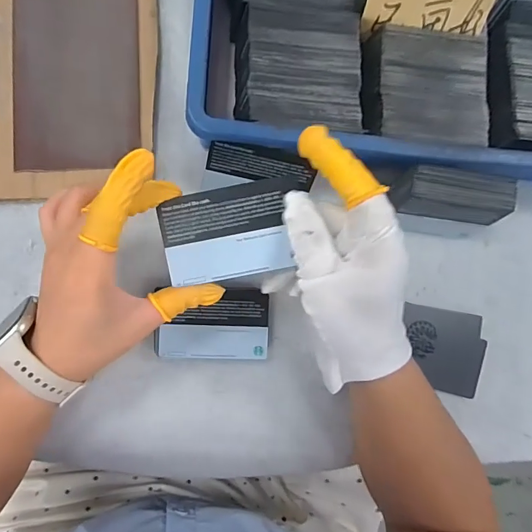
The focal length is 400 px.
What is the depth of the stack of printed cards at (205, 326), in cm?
32.5
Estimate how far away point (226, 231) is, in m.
0.243
